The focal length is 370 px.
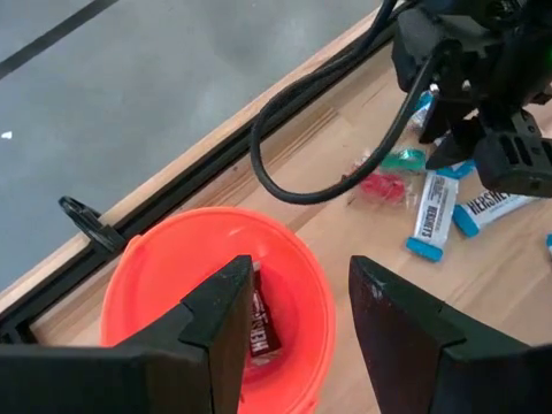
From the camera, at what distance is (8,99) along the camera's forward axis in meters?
1.47

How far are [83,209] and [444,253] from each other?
34.4 cm

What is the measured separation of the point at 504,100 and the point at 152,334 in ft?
0.92

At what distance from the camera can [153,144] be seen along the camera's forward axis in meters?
1.37

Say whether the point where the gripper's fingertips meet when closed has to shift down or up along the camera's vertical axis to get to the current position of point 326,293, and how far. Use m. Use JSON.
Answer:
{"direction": "down", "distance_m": 0.034}

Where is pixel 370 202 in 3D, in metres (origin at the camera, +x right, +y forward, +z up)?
(0.093, 0.367, 0.004)

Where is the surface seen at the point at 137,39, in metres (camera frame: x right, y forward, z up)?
(-0.568, 1.515, 0.685)

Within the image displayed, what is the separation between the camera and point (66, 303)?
0.35m

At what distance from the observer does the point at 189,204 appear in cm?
37.5

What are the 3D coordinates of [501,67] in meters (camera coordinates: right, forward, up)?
(0.143, 0.237, 0.089)

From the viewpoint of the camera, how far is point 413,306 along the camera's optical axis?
2.89 inches

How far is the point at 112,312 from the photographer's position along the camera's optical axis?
24.3cm

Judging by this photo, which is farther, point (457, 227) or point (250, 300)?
point (457, 227)

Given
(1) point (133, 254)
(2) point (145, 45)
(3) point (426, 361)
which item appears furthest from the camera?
(2) point (145, 45)

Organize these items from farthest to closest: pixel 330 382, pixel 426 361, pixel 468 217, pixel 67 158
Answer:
pixel 67 158
pixel 468 217
pixel 330 382
pixel 426 361

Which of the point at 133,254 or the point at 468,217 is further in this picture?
the point at 468,217

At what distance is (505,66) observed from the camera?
9.27 inches

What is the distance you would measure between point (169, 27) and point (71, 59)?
420 millimetres

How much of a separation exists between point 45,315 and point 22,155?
131.2 centimetres

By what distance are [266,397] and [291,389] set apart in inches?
0.95

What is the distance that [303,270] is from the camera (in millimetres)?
242

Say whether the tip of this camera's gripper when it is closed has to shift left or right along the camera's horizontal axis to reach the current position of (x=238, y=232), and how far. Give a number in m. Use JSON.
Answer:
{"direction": "left", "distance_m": 0.035}

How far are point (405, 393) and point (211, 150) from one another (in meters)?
0.34

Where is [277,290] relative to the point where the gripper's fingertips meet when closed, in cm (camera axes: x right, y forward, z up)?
(-0.8, 15.3, -3.9)

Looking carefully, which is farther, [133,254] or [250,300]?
[133,254]

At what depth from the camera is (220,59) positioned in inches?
57.57

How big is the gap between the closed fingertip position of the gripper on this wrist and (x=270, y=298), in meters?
0.17
